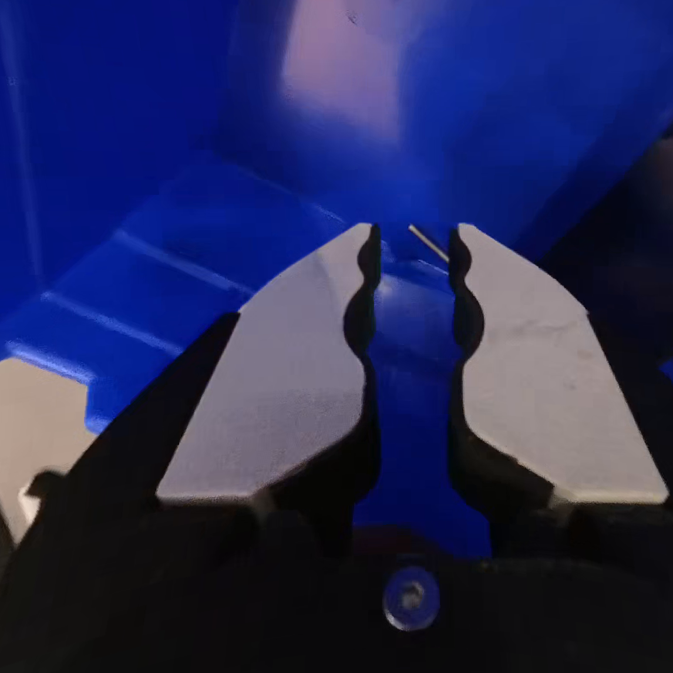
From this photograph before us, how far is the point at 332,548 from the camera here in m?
0.107

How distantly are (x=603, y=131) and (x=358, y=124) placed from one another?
8.1 centimetres

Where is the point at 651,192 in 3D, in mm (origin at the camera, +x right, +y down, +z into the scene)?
(88, -40, 115)

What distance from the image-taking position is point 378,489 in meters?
0.141

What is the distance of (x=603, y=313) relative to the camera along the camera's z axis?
0.118 metres

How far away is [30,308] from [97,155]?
0.044 meters

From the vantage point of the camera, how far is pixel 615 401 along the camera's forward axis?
0.071 metres

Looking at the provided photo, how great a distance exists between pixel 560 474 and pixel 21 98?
11.6 centimetres

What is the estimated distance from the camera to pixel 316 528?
8.0 centimetres

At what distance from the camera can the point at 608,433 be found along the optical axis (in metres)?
0.067

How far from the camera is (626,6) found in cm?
10.5

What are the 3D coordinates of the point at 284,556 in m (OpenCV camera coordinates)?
(-0.005, 0.025, 0.061)

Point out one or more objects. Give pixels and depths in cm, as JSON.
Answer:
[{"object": "thin screw", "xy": [428, 242], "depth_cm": 17.7}, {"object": "blue bin", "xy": [126, 253], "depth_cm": 15.4}]

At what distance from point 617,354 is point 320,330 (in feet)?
0.178

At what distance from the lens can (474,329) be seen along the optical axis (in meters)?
0.093
